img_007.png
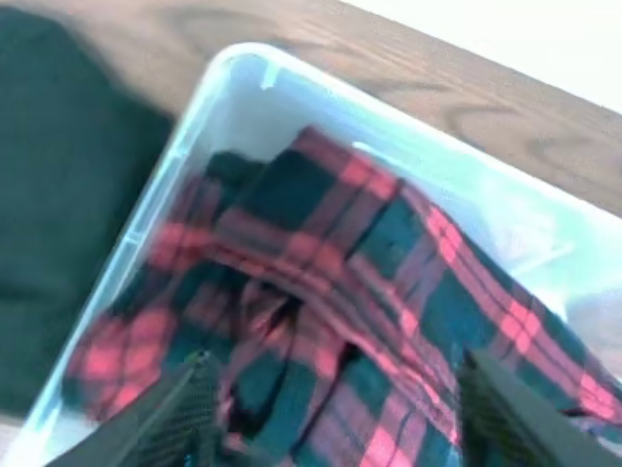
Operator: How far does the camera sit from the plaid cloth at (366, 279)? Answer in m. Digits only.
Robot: 0.239
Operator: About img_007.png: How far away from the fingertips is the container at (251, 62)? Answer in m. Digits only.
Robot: 0.220
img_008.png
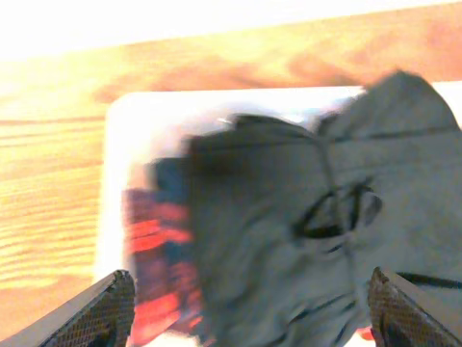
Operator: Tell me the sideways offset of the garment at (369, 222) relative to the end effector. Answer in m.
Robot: right 0.102
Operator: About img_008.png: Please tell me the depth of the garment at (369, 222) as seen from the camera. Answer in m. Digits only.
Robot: 0.254
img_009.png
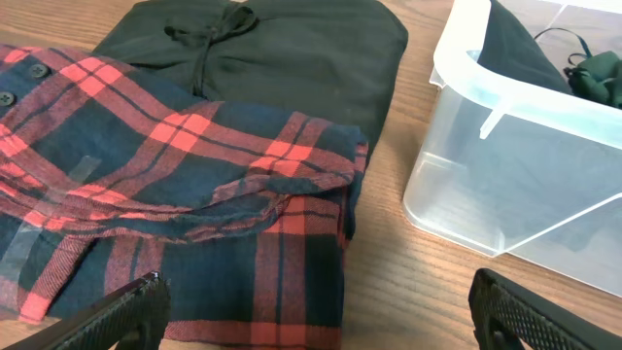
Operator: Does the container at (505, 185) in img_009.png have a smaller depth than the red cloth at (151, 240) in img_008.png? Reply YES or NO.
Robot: YES
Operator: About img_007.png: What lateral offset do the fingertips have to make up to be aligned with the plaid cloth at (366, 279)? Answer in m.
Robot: right 0.021
